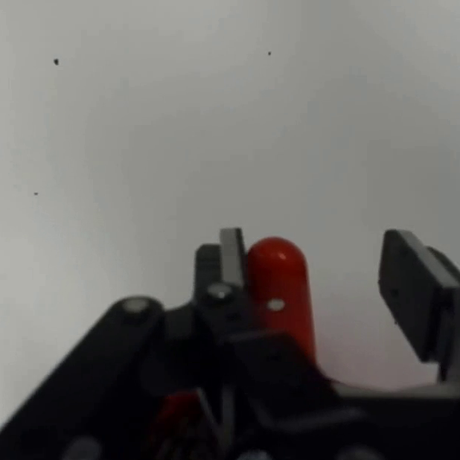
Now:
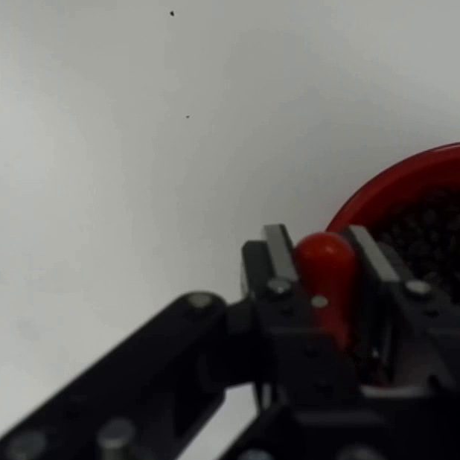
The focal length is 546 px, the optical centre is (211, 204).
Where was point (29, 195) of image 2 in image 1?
out of view
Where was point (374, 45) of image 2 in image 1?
[269, 183]
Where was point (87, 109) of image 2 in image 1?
out of view
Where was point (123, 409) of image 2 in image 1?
on the gripper
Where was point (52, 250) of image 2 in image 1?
out of view
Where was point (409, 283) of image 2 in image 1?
on the gripper
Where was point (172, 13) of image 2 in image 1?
[49, 59]
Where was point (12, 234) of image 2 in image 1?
out of view
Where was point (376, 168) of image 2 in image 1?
hidden
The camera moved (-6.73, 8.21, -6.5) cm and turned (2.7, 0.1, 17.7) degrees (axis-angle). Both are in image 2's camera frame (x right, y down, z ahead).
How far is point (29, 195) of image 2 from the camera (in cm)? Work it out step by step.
Same point in image 1: out of view, so can't triangulate
Estimated depth ≈ 33.1 cm
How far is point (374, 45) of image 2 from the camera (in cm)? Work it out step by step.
Same point in image 1: (269, 183)
Lens distortion: small
With the camera's turn undone = (269, 183) rotated by (-2.7, -0.1, -17.7) degrees = (263, 192)
Parallax in y = 192 - 45 = 147 px
Pixels from centre = 192 - 204 = -12 px
Depth = (focal length * move down - pixels from centre * move ahead) / parallax = (546 * 8.21 - (-12) * (-6.5)) / 147 = (4482.66 - 78) / 147 = 4404.66 / 147 = 30.0 cm
